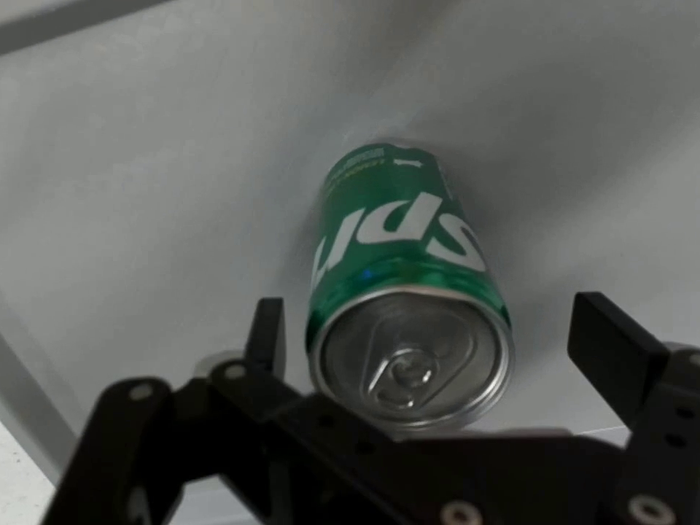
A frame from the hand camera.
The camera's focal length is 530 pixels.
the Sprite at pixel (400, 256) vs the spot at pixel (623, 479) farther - the Sprite at pixel (400, 256)
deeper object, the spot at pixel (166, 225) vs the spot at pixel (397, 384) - the spot at pixel (166, 225)
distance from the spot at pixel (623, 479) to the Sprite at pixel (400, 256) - 0.074 m
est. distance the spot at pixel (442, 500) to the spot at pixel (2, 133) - 0.229 m
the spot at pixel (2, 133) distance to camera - 0.214 m
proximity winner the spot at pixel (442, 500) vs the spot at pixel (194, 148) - the spot at pixel (442, 500)
